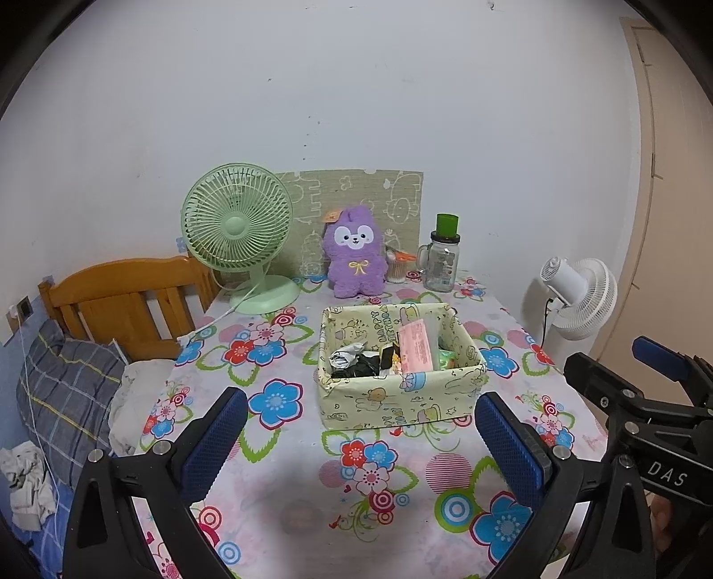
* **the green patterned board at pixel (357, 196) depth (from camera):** 646 millimetres
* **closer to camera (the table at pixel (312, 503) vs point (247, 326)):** The table at pixel (312, 503)
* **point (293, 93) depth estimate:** 485 millimetres
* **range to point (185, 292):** 696 millimetres
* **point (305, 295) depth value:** 641 millimetres
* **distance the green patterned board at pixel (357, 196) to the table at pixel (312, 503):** 643 millimetres
